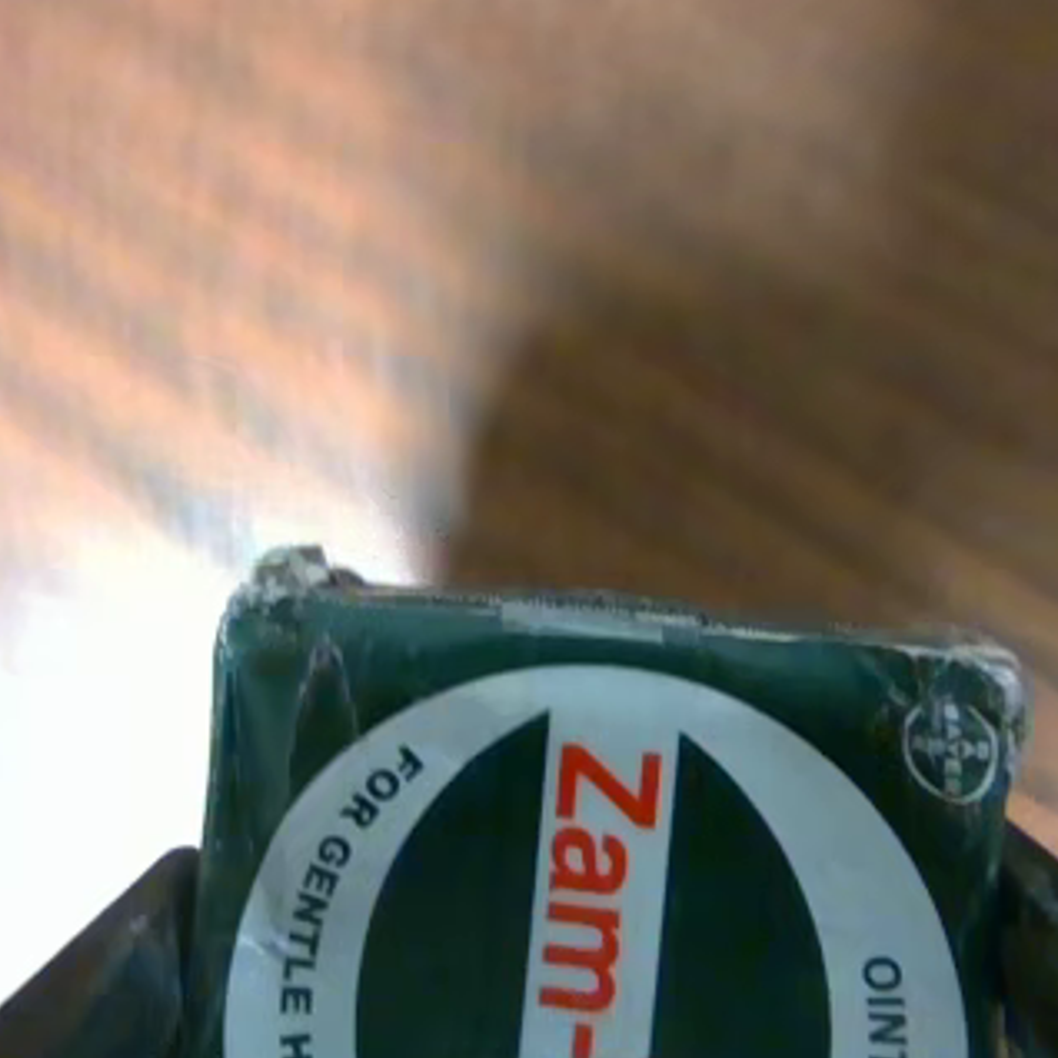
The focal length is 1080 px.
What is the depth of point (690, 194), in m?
0.133
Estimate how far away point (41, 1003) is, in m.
0.066
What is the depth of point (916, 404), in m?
0.136
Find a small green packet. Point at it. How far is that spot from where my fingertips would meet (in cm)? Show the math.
Where the fingertips would meet: at (543, 919), depth ≈ 9.5 cm
Small green packet: at (603, 840), depth ≈ 7.6 cm
Ahead = object depth − fingertip depth = 7.6 − 9.5 = -1.9 cm
Right of the fingertips ≈ 0.4 cm
Down from the fingertips ≈ -1.3 cm
Straight-line distance = √(ahead² + right² + down²) = √((-1.9)² + 0.4² + (-1.3)²) = 2.3 cm
